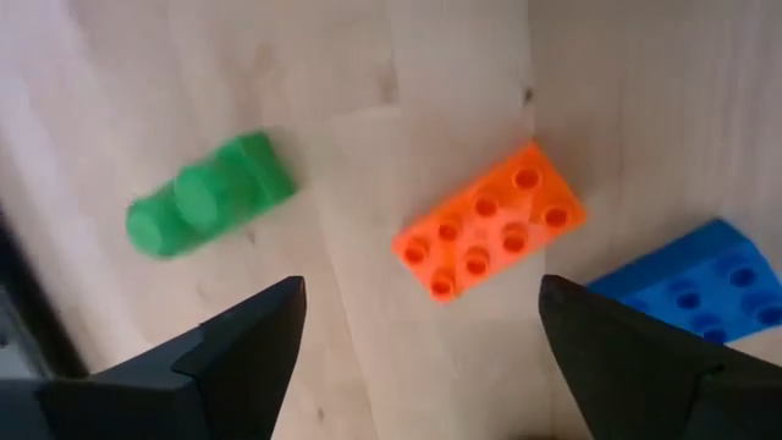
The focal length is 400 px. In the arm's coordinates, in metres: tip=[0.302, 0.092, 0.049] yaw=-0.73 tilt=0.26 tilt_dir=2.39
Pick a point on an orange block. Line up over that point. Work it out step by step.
Orange block: pixel (517, 208)
Going straight down, the gripper lands at: (449, 244)
Gap right in the image ≈ 0.022 m
Gap up in the image ≈ 0.016 m
Image right, in the arm's axes = (cos(yaw), sin(yaw)) = (cos(-0.73), sin(-0.73)) = (0.745, -0.667)
Image up, in the arm's axes = (-sin(yaw), cos(yaw)) = (0.667, 0.745)
Move = gap right × image right + gap up × image up = 0.022 × (0.745, -0.667) + 0.016 × (0.667, 0.745) = (0.027, -0.003) m
New position = tip + move = (0.302, 0.092) + (0.027, -0.003) = (0.329, 0.089) m
Length of the move = √(0.027² + (-0.003)²) = 0.027 m
Lined up already (within 0.02 m)? 0.027 ≥ 0.02, so no
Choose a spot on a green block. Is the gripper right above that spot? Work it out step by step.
Green block: pixel (224, 190)
Going straight down, the gripper lands at: (449, 244)
Gap right in the image ≈ -0.081 m
Gap up in the image ≈ 0.019 m
Image right, in the arm's axes = (cos(yaw), sin(yaw)) = (cos(-0.73), sin(-0.73)) = (0.745, -0.667)
Image up, in the arm's axes = (-sin(yaw), cos(yaw)) = (0.667, 0.745)
Move = gap right × image right + gap up × image up = -0.081 × (0.745, -0.667) + 0.019 × (0.667, 0.745) = (-0.048, 0.068) m
New position = tip + move = (0.302, 0.092) + (-0.048, 0.068) = (0.254, 0.160) m
Length of the move = √((-0.048)² + 0.068²) = 0.083 m
Lined up (within 0.02 m)? 0.083 ≥ 0.02, so no
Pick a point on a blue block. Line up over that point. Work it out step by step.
Blue block: pixel (701, 285)
Going straight down, the gripper lands at: (449, 244)
Gap right in the image ≈ 0.082 m
Gap up in the image ≈ -0.007 m
Image right, in the arm's axes = (cos(yaw), sin(yaw)) = (cos(-0.73), sin(-0.73)) = (0.745, -0.667)
Image up, in the arm's axes = (-sin(yaw), cos(yaw)) = (0.667, 0.745)
Move = gap right × image right + gap up × image up = 0.082 × (0.745, -0.667) + (-0.007) × (0.667, 0.745) = (0.056, -0.060) m
New position = tip + move = (0.302, 0.092) + (0.056, -0.060) = (0.358, 0.032) m
Length of the move = √(0.056² + (-0.060)²) = 0.082 m
Lined up already (within 0.02 m)? 0.082 ≥ 0.02, so no
